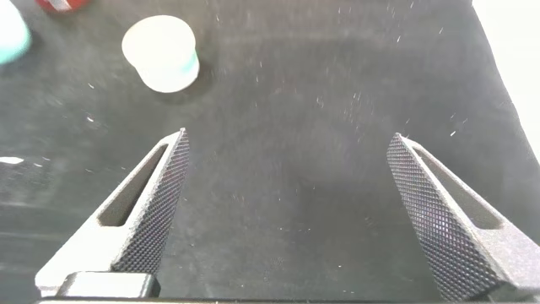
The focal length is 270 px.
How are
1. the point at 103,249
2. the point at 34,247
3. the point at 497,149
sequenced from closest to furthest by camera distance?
the point at 103,249 → the point at 34,247 → the point at 497,149

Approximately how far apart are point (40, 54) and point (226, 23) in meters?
0.206

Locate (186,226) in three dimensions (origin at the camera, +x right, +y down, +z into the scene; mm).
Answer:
(-66, 58, 223)

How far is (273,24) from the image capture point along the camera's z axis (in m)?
0.323

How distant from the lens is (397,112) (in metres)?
0.273

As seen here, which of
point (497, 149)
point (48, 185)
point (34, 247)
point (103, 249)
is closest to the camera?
point (103, 249)

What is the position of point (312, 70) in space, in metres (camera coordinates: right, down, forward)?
(0.048, -0.091, 0.294)

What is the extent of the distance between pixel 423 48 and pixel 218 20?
239 mm

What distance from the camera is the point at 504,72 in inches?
11.75

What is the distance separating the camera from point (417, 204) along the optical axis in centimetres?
10.2

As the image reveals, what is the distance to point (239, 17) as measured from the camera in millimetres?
327

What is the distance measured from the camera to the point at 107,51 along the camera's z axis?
29.9cm

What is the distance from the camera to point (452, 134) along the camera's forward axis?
0.262 metres

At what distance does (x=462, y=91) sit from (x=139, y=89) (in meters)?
0.336

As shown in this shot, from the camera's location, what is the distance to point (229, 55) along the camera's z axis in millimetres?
300

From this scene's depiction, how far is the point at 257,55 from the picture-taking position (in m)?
0.301

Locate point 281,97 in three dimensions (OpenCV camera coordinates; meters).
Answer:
(0.013, -0.058, 0.278)

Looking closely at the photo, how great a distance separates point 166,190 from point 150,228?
0.056 feet

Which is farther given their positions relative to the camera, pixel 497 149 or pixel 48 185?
pixel 497 149

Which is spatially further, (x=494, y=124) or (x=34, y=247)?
(x=494, y=124)

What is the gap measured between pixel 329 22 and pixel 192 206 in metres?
0.262

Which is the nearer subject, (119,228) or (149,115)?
(119,228)

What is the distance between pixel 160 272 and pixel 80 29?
0.288 meters
